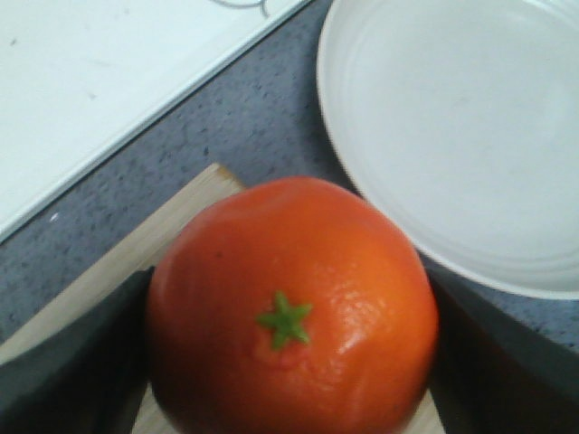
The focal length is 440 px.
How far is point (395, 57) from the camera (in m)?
0.235
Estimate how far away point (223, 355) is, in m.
0.083
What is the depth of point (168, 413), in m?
0.092
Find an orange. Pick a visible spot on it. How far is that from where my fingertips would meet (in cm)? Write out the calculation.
Where the fingertips would meet: pixel (288, 325), depth ≈ 11.6 cm
Orange: pixel (292, 316), depth ≈ 8.3 cm
Ahead = object depth − fingertip depth = 8.3 − 11.6 = -3.3 cm
Right of the fingertips ≈ 0.1 cm
Down from the fingertips ≈ -1.1 cm
Straight-line distance = √(ahead² + right² + down²) = √((-3.3)² + 0.1² + (-1.1)²) = 3.5 cm
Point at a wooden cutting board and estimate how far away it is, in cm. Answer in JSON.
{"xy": [146, 244], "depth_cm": 17.2}
